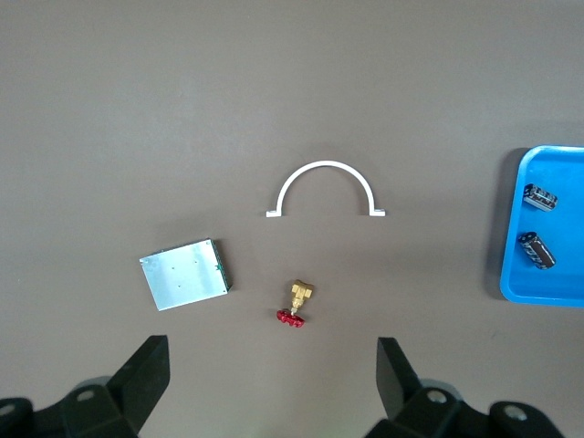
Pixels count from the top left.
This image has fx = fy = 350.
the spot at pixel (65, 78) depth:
590mm
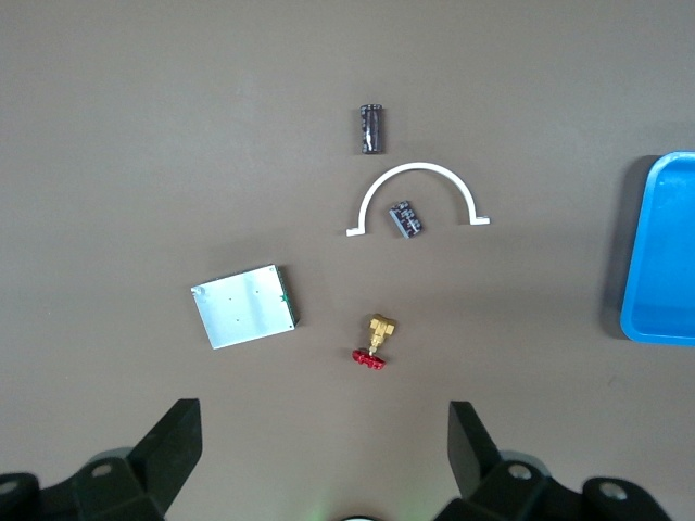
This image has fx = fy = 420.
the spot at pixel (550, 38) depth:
552mm
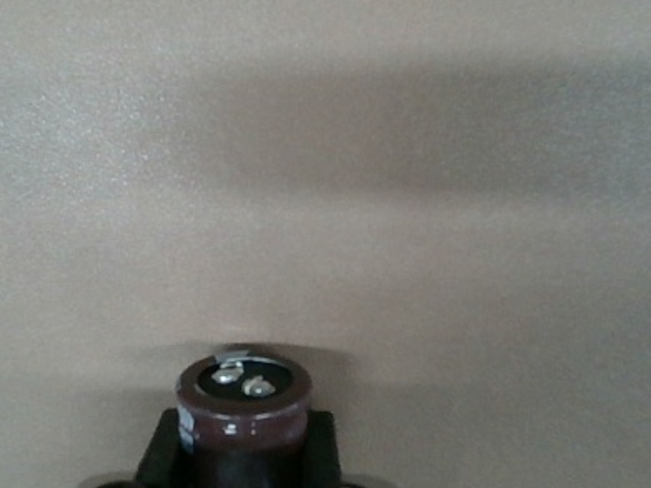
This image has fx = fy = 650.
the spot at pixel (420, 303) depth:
158mm
